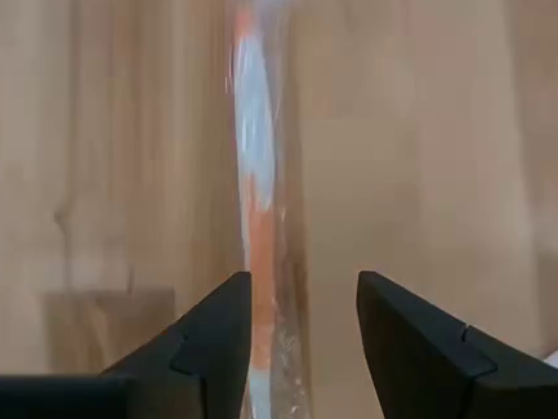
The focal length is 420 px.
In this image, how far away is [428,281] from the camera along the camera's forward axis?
15.0 cm

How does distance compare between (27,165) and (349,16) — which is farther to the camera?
(349,16)

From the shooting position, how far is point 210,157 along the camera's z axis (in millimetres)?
142

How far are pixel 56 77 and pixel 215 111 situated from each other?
0.054m

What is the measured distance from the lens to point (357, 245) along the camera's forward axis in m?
0.147

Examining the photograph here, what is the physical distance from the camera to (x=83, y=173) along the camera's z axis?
0.134 meters

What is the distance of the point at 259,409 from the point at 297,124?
97 millimetres

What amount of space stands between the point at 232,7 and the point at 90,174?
0.255 feet

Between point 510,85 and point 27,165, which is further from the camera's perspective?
point 510,85

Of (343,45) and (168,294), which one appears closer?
(168,294)

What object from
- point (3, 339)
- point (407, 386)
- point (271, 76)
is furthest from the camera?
point (271, 76)

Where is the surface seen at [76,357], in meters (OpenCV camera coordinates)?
(-0.063, 0.046, 0.127)

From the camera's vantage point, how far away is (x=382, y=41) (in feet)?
0.521

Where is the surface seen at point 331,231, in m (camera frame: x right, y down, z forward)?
(0.018, 0.008, 0.146)

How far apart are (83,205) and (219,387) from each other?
9.1 centimetres

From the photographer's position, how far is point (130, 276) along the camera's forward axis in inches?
5.23

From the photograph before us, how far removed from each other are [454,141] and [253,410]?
4.73 inches

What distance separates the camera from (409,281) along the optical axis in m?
0.149

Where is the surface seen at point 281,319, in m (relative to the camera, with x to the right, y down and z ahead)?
(0.001, 0.037, 0.139)

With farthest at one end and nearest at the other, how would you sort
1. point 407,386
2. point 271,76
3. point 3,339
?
point 271,76 → point 3,339 → point 407,386

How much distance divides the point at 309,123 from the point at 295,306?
0.064 meters

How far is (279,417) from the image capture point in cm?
13.5

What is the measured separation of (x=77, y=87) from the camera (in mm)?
137
